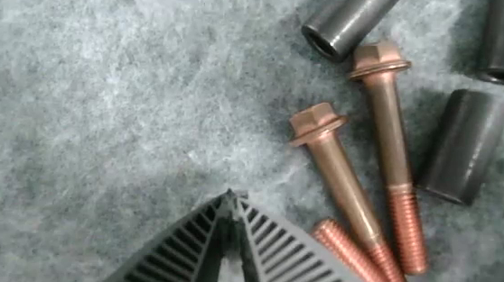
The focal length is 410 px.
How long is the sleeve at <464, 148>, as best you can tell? Roughly 33 millimeters.
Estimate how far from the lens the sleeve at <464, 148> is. That's 121 millimeters.
